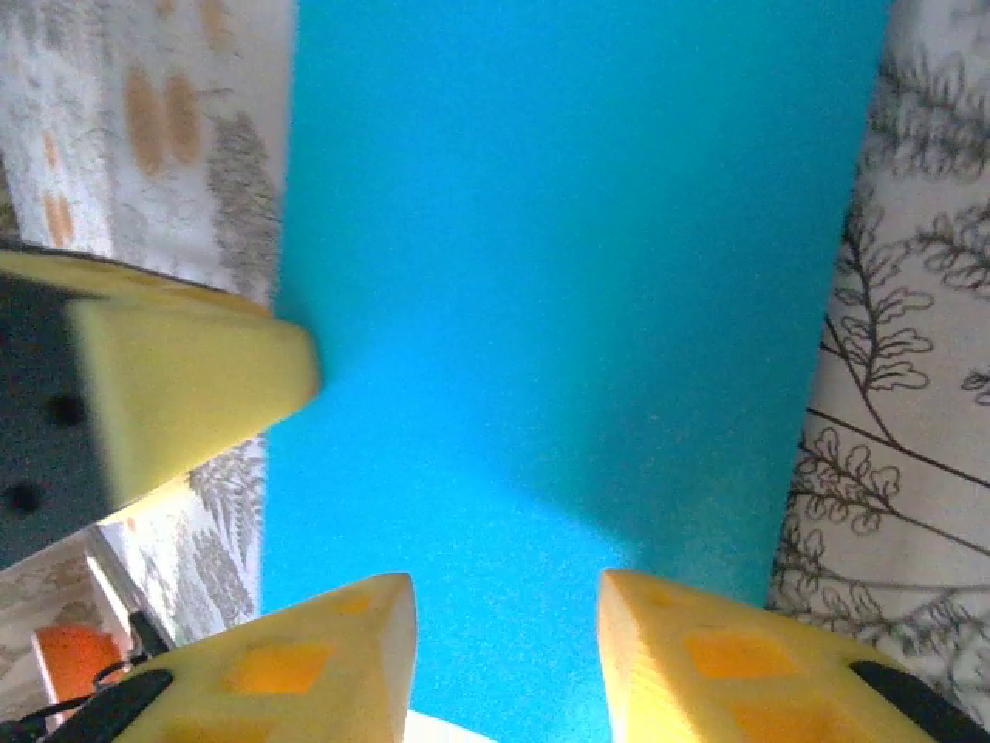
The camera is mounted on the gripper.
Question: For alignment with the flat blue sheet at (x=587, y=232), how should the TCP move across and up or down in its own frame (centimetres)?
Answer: Right 1.2 cm, up 5.3 cm

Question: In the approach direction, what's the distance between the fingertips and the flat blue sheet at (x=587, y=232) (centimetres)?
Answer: 1.9 cm

